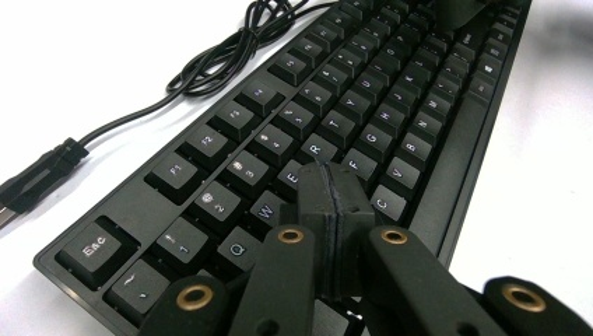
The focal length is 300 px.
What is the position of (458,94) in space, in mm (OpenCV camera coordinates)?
(99, -45, 186)

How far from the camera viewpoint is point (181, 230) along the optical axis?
110mm

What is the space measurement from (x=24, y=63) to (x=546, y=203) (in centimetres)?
30.0

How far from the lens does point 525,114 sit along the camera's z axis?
209 millimetres

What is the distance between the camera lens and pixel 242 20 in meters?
0.218

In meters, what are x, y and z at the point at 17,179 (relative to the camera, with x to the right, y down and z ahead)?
(-0.113, 0.005, 0.122)

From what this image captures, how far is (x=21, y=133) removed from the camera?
0.143 meters

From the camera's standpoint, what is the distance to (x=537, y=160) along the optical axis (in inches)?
7.38

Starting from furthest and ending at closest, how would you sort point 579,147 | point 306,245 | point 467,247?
point 579,147 > point 467,247 > point 306,245

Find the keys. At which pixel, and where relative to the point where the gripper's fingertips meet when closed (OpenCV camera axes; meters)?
[315,149], offset (-0.001, -0.016, 0.027)

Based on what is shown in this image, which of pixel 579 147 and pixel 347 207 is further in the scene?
pixel 579 147

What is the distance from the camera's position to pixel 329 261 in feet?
0.256

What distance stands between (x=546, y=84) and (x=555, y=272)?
0.157 metres

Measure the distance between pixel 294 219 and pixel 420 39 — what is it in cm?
18.0

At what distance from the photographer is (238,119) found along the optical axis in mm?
140

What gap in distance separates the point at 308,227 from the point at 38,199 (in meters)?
0.125

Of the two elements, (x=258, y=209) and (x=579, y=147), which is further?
(x=579, y=147)

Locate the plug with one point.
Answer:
(38, 179)

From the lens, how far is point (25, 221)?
123mm
